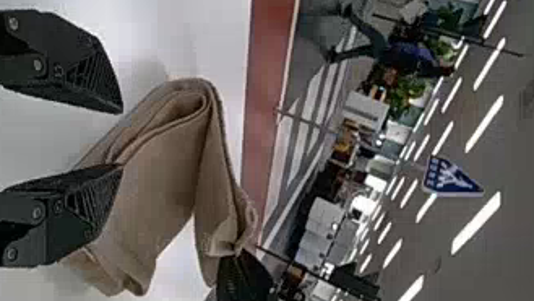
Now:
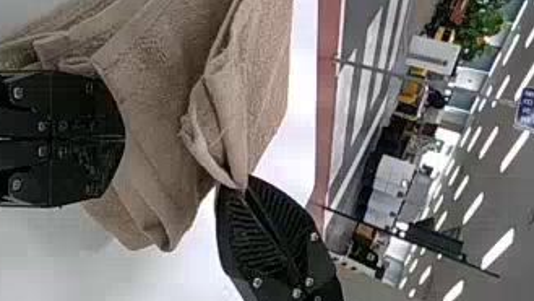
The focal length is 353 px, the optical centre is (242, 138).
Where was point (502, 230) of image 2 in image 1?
[414, 276]
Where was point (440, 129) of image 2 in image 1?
[370, 176]
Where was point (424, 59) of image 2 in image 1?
[358, 113]
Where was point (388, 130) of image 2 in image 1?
[323, 176]
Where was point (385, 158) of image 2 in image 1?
[318, 201]
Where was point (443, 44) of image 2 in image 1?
[375, 102]
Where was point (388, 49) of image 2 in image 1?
[327, 102]
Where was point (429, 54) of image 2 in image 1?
[362, 109]
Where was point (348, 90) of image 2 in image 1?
[287, 137]
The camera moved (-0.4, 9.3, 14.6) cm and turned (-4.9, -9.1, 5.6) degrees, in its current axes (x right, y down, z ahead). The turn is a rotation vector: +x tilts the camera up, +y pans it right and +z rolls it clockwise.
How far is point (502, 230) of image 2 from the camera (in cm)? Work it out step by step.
Same point in image 1: (414, 276)
Lens distortion: small
Corrected for the turn = (414, 276) rotated by (4.9, 9.1, -5.6) degrees = (496, 233)
Shift in x = 496 - 502 = -6 px, too small to triangulate
Depth by eye: about 590.1 cm
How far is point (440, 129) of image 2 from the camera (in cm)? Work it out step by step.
Same point in image 1: (370, 176)
Lens distortion: small
Corrected for the turn = (370, 176) rotated by (4.9, 9.1, -5.6) degrees = (439, 131)
Shift in y = 131 - 129 = 2 px, too small to triangulate
Depth by eye: about 936.4 cm
